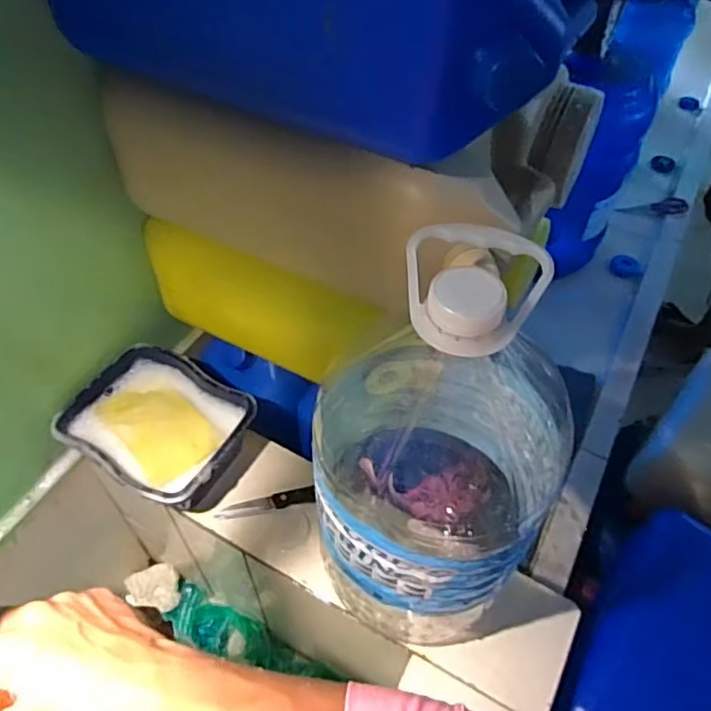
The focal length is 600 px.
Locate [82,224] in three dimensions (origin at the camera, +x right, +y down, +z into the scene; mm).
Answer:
(-323, -155, 711)

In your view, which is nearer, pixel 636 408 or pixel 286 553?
pixel 286 553

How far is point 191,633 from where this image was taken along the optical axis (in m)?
0.960

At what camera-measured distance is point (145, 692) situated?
0.341m

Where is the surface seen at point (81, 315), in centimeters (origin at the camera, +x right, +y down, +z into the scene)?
(-33.9, -4.9, 74.1)

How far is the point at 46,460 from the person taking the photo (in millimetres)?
740

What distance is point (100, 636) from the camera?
1.166ft

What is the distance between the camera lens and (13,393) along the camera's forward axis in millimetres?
691

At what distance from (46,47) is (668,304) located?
202.2cm

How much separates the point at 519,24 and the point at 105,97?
1.292 feet

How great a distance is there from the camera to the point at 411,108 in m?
0.421

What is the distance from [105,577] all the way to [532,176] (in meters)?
0.910

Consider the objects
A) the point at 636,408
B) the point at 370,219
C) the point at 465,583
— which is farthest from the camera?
the point at 636,408

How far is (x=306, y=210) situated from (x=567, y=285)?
32.62 inches

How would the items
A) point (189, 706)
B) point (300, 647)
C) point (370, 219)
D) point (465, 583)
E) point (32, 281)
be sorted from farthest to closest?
point (300, 647) → point (32, 281) → point (370, 219) → point (465, 583) → point (189, 706)

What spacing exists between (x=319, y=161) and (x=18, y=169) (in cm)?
34.3

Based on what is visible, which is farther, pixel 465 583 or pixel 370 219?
pixel 370 219

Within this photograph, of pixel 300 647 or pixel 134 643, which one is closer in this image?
pixel 134 643

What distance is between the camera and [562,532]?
2.852 feet

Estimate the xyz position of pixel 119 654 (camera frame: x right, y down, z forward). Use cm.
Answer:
(-13.8, 17.5, 35.0)

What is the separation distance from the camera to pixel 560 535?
0.867m

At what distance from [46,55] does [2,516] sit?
1.690ft

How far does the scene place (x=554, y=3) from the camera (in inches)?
14.78
